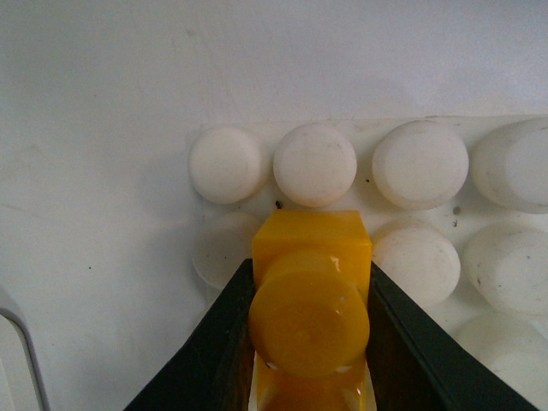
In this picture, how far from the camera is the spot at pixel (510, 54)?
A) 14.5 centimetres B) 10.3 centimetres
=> B) 10.3 centimetres
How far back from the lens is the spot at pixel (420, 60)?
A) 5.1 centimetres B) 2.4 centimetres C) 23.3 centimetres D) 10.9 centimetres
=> D) 10.9 centimetres
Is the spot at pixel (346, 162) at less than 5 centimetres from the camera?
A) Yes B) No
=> B) No
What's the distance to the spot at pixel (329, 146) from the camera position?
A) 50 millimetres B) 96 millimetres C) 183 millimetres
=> B) 96 millimetres
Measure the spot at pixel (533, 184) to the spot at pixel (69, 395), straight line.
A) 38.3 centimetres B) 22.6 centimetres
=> B) 22.6 centimetres
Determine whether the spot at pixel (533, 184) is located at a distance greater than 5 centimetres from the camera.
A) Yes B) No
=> A) Yes
